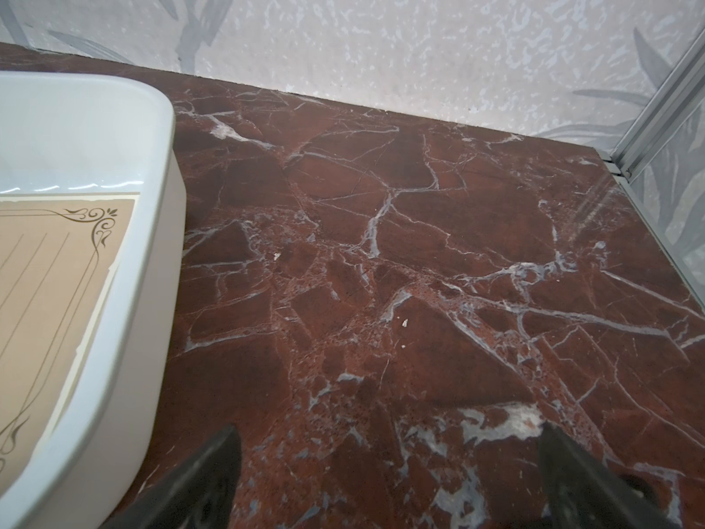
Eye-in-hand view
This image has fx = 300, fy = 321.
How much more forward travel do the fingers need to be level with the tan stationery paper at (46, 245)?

109 mm along the approach axis.

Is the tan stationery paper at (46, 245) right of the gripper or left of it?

Left, as far as I can tell.

